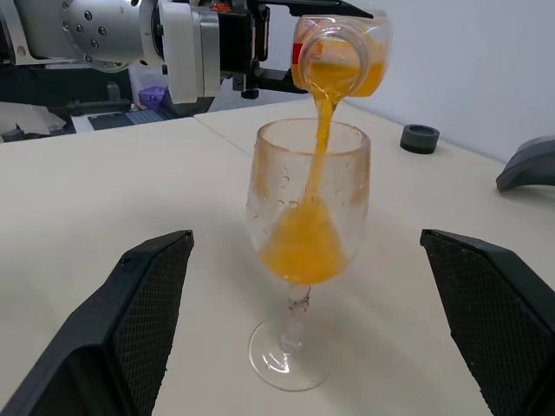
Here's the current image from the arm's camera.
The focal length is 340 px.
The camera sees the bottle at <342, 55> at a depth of 185 millimetres.
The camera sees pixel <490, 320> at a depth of 72 millimetres.
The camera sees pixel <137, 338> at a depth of 65 millimetres.
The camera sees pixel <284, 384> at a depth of 253 millimetres.
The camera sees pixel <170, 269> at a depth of 84 millimetres.
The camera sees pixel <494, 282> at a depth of 71 millimetres.
